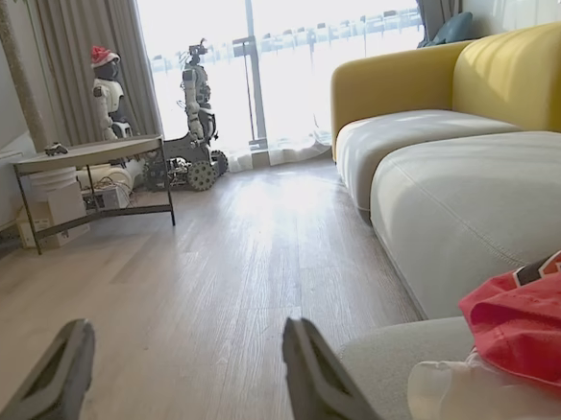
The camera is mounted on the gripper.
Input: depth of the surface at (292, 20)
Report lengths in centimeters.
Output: 385.0
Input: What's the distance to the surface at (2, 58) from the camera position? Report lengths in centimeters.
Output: 291.4
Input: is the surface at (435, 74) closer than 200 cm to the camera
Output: No
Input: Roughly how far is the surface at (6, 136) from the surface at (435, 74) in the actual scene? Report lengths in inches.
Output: 99.5
